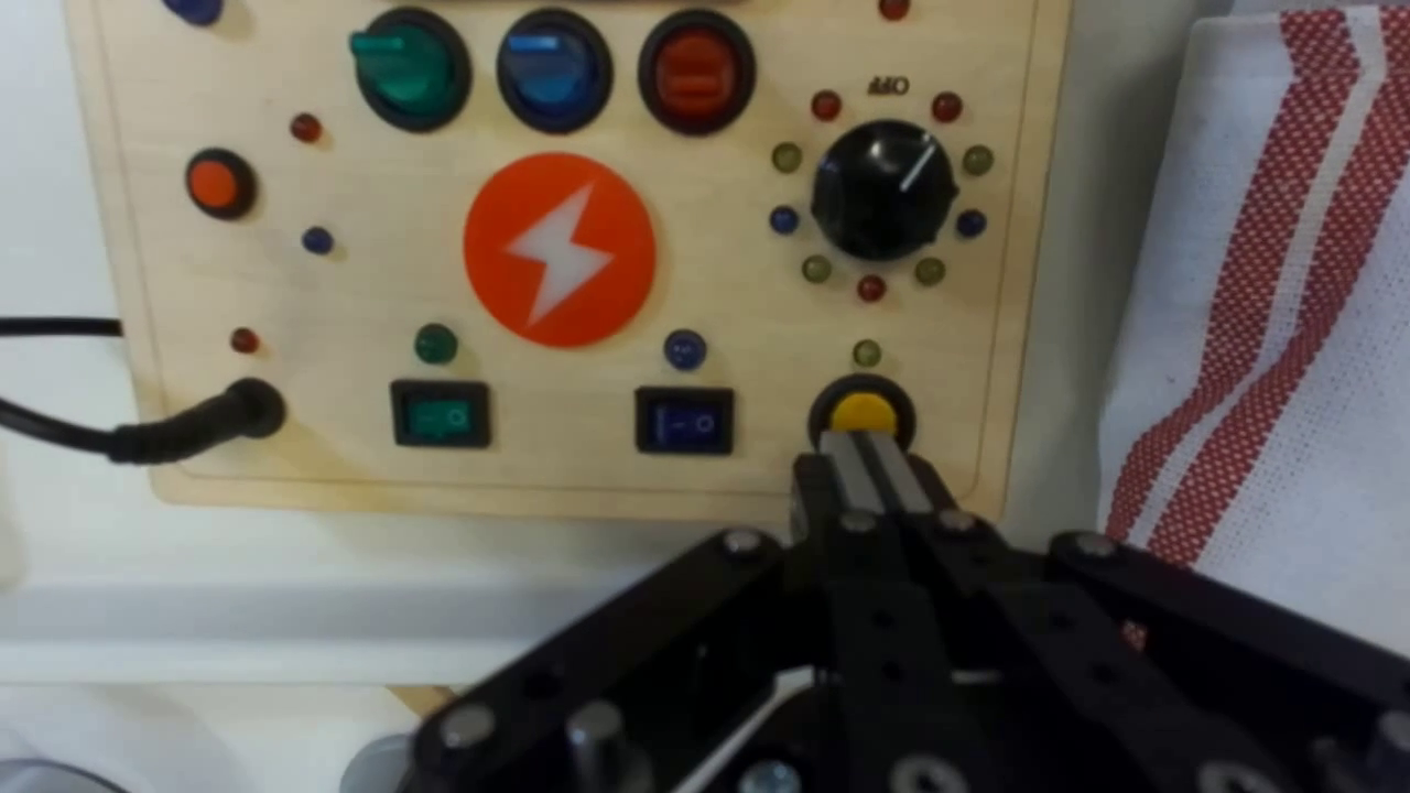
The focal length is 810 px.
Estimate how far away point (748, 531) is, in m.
0.12
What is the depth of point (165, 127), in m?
0.16
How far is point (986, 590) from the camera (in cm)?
10.6
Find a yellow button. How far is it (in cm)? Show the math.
Pixel: (865, 413)
Opposite edges: (833, 409), (896, 417)
Size in pixels = sqrt((896 - 833)^2 + (417 - 409)^2) = 64 px
Physical size ≈ 1.3 cm
Depth = focal length * physical size / size in pixels = 810 * 1.3 / 64 = 16.5 cm
